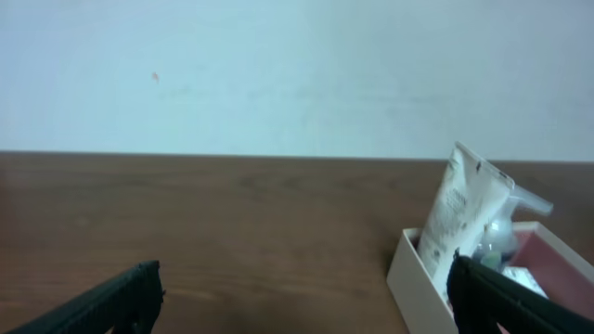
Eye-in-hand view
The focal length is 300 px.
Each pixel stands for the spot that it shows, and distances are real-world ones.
Q1. Now find how far the spot at (327,92) is from the spot at (324,203).
A1. approx. 0.219 m

Q2. Estimate the camera's range to the spot at (47,148).
A2. approx. 0.613 m

Q3. what is the distance from camera to the spot at (508,32) minus the distance to the spot at (497,295)
A3. approx. 0.485 m

